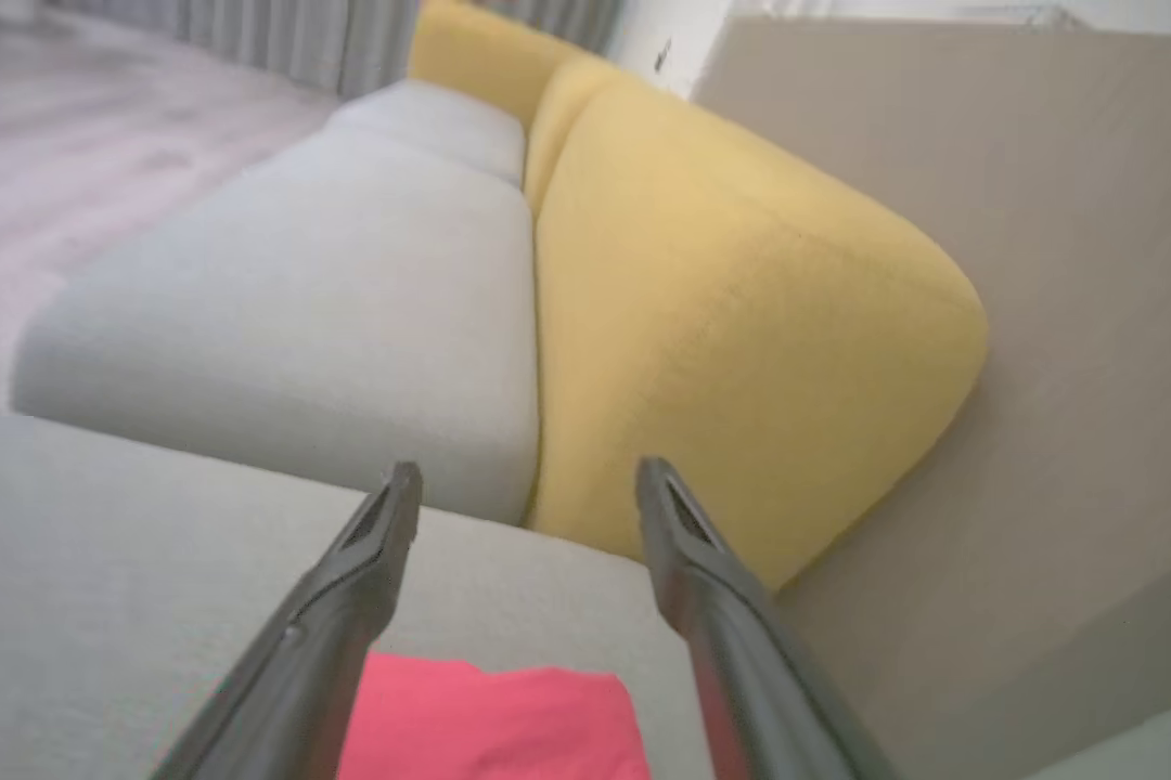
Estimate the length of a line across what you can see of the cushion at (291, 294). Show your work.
True size ≈ 52.9 cm
Endpoints: (109, 253), (534, 349)
Apparent size = √((534 − 109)² + (349 − 253)²) = 436 px
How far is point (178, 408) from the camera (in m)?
0.53
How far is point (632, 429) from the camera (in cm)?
50.5
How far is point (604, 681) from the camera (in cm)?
29.1
